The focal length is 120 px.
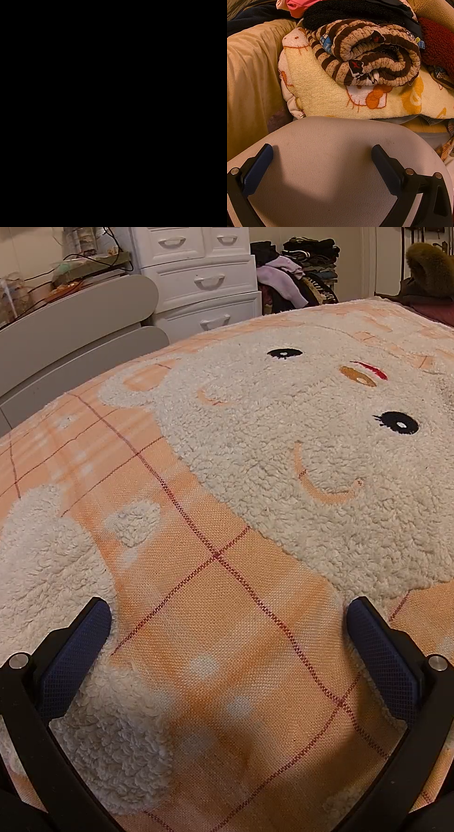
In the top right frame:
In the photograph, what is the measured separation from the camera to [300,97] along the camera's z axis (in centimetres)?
20.4

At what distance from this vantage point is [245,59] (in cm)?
14.4

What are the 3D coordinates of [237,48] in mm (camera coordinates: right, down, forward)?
(-188, -125, 137)

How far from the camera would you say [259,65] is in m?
0.169

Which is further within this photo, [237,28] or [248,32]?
[237,28]

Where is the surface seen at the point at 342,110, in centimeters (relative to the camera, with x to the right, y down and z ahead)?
(0.3, -0.6, 20.1)

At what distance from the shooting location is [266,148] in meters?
0.094

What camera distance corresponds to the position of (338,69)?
159 millimetres

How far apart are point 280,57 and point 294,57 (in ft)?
0.155

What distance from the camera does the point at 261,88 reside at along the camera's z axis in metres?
0.177

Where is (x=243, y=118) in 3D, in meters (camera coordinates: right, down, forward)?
(-0.148, 0.008, 0.142)

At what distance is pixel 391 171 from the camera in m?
0.074

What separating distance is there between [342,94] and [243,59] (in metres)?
0.186

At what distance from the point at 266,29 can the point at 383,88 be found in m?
0.308

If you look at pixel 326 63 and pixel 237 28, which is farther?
pixel 237 28

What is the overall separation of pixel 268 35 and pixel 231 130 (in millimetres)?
227

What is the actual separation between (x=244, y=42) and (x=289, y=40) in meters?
0.101

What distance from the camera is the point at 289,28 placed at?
0.949ft

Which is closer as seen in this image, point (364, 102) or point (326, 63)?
point (326, 63)

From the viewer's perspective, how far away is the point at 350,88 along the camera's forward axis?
196 millimetres

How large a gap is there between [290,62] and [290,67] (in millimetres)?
10
